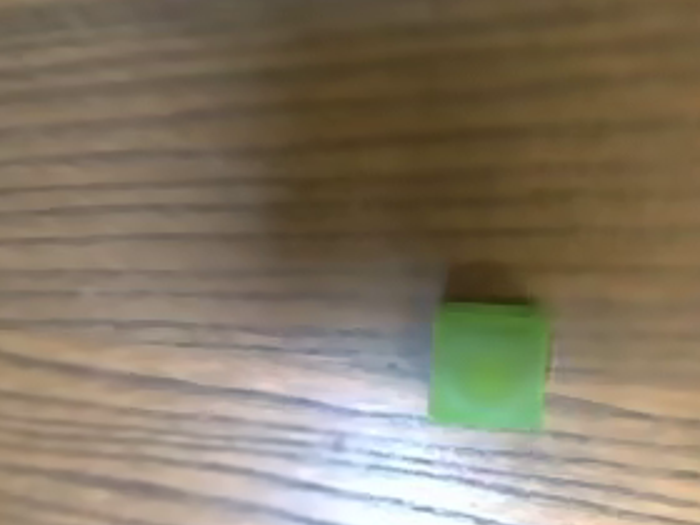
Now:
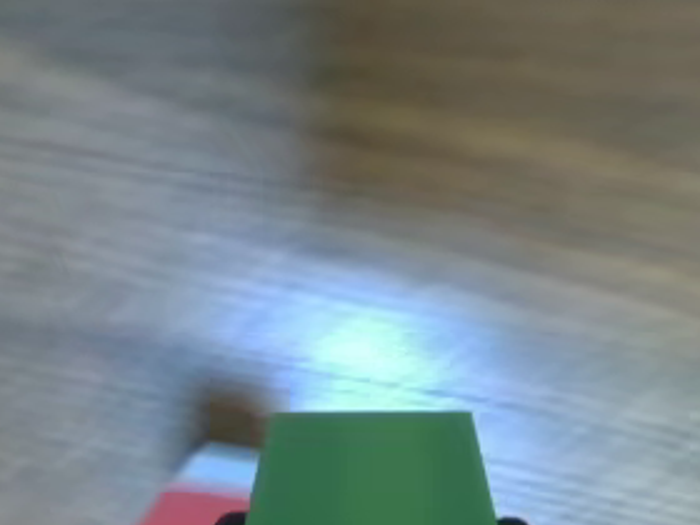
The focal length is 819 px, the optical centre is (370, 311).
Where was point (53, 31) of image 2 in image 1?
out of view
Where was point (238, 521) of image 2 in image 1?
on the gripper
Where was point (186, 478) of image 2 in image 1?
out of view
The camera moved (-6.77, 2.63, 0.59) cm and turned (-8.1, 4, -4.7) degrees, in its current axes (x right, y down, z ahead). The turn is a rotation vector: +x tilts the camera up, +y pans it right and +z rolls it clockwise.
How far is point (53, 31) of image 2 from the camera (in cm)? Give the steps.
Same point in image 1: out of view, so can't triangulate
Depth ≈ 20.8 cm
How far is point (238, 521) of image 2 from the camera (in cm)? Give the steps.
Same point in image 1: it moves with the camera, so can't triangulate
Depth ≈ 9.1 cm
